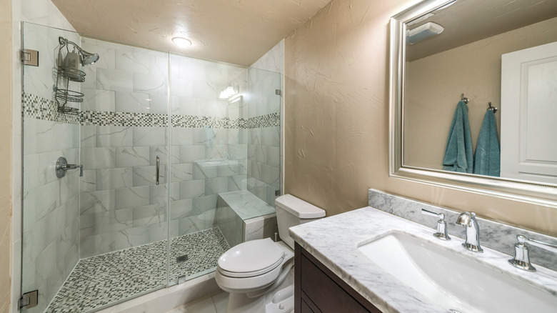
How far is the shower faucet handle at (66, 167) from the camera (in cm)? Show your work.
Edge pixels: (55, 167), (82, 167)
Real size ≈ 22.1 cm
Apparent size = 82 - 55 = 27 px
Focal length ≈ 200 px
Depth = focal length * real size / apparent size = 200 * 22.1 / 27 = 163.7 cm
